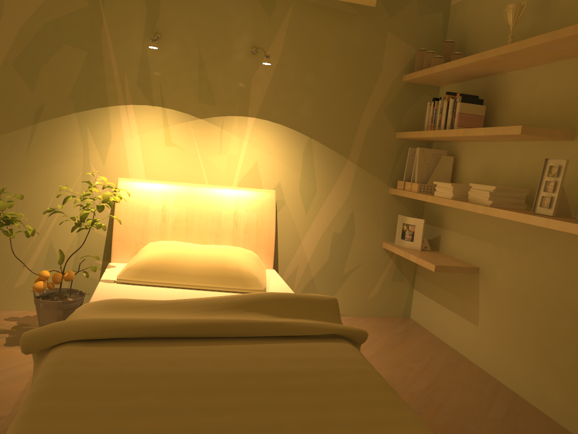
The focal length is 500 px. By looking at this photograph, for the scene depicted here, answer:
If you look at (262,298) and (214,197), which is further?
(214,197)

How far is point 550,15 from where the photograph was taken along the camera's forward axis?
2.61m

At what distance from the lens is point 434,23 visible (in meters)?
3.55

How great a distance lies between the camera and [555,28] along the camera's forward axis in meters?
2.57

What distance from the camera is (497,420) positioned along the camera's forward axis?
2.35 metres

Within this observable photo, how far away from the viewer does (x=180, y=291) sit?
8.52ft

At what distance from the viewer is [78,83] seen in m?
3.07

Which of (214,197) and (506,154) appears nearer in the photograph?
(506,154)

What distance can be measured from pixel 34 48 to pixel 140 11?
0.67 m

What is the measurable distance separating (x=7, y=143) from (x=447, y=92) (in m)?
2.71

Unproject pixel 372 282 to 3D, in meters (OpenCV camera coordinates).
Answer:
(0.62, 0.49, 3.72)

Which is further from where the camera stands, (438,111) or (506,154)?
(438,111)

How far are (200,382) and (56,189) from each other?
2.10m

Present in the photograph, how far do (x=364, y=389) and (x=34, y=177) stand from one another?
2.48 m

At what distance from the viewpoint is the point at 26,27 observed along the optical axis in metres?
2.97

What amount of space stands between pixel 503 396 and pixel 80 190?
2731 mm

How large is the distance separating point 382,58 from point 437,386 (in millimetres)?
2179

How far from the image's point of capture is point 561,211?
2.34 m

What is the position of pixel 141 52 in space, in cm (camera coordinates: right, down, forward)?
(-92, -103, 313)

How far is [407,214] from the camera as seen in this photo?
3.71 meters

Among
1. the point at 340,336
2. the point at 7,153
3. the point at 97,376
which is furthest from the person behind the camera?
the point at 7,153

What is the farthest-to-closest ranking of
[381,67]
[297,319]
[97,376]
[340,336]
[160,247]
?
[381,67] > [160,247] > [297,319] > [340,336] > [97,376]

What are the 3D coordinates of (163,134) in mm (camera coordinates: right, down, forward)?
(-811, -530, 3231)
